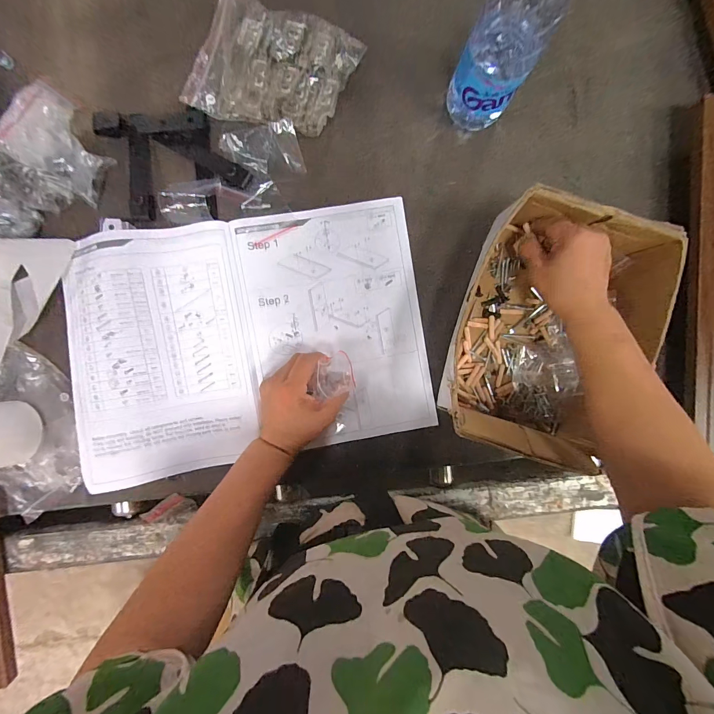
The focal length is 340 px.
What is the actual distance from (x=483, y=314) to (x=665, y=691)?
33.0 centimetres

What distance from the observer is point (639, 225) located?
1.103 ft

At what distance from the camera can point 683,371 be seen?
41.4 cm

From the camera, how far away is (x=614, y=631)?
17.7 cm

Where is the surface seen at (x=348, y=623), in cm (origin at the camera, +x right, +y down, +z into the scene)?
(-0.5, 14.5, 18.3)

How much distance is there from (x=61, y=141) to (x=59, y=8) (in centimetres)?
18.4

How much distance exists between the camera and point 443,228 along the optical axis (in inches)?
16.66

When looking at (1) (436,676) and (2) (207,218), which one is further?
(2) (207,218)

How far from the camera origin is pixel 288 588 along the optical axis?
0.21 metres

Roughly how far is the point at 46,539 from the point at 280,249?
45.2 centimetres

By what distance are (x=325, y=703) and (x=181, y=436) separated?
12.67 inches

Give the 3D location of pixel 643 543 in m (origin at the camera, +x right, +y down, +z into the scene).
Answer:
(0.184, 0.121, 0.217)

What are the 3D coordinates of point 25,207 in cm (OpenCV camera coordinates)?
(-37.9, -17.1, 38.5)

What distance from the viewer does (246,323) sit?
400 millimetres

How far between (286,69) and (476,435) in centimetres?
44.2

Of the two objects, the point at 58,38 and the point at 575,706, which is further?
the point at 58,38

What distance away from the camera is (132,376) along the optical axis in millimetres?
384

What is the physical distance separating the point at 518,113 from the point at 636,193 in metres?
0.18

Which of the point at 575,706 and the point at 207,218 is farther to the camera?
the point at 207,218

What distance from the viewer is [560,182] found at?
42.5 centimetres

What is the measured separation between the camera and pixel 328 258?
40.9cm
